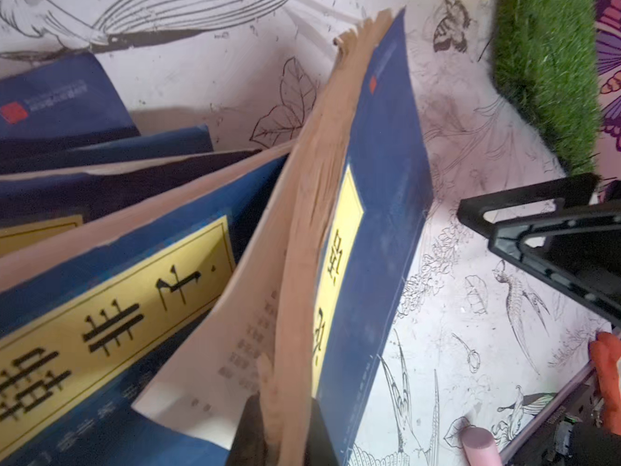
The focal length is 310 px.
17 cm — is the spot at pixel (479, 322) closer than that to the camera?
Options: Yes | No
No
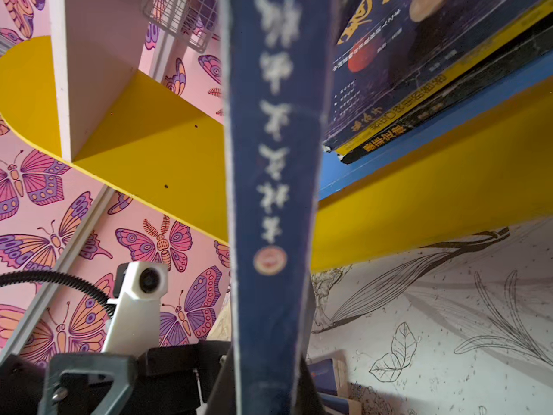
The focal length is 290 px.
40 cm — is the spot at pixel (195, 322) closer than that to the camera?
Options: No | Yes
No
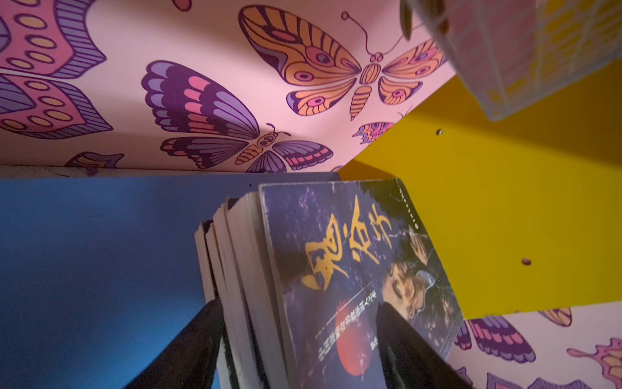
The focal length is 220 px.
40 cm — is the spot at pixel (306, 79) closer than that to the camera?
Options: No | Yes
Yes
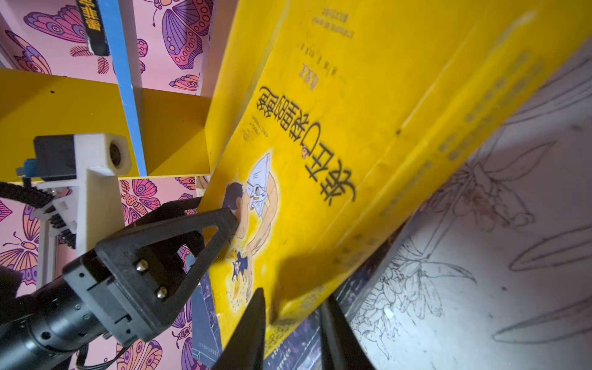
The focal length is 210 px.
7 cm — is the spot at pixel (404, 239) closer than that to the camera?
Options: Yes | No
No
